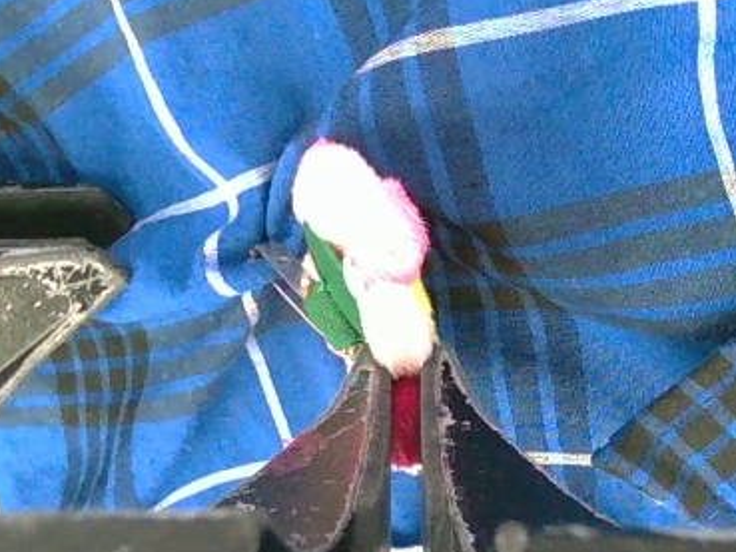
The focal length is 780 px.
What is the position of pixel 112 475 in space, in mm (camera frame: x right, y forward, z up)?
(-71, 227, -56)

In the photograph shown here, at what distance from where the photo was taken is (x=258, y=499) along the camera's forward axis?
0.266 feet

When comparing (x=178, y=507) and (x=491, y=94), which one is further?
(x=178, y=507)

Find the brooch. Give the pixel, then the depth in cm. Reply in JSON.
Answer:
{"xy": [356, 224], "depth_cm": 13.7}

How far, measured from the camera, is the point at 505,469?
0.290 feet

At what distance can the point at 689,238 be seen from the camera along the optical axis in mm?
148

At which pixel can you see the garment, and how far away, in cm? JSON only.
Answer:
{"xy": [631, 68], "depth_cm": 14.8}

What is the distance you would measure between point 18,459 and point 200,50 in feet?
0.465

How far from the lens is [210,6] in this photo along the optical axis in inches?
6.64

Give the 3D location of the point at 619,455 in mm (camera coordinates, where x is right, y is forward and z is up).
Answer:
(51, 157, -37)

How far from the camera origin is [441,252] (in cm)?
17.6

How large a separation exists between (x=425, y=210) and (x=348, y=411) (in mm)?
74

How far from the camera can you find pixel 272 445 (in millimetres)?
204

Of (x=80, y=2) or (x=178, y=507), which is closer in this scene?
(x=80, y=2)

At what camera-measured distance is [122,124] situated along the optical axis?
18.8 cm

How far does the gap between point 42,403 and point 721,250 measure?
18.6 cm

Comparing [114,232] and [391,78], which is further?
[114,232]

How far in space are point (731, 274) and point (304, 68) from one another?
3.87 inches

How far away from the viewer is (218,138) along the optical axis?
17.8cm
